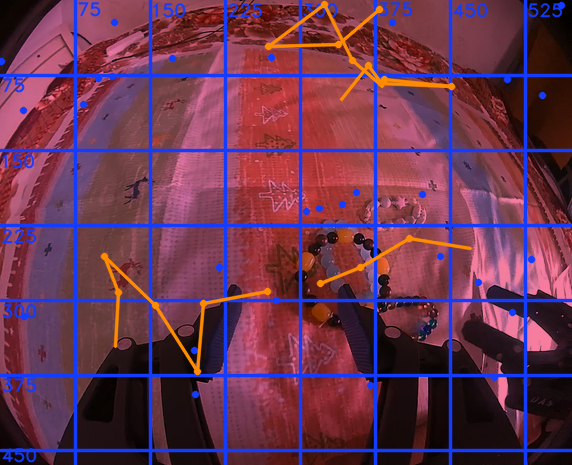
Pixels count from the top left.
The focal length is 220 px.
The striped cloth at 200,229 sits 0.169 meters from the camera.
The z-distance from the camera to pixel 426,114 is 0.336 meters.
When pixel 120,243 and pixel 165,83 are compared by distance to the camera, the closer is pixel 120,243.
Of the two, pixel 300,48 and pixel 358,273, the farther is pixel 300,48.
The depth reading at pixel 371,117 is 0.278 meters.
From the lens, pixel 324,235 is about 0.176 meters away.
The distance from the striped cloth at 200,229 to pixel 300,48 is 0.521 meters.
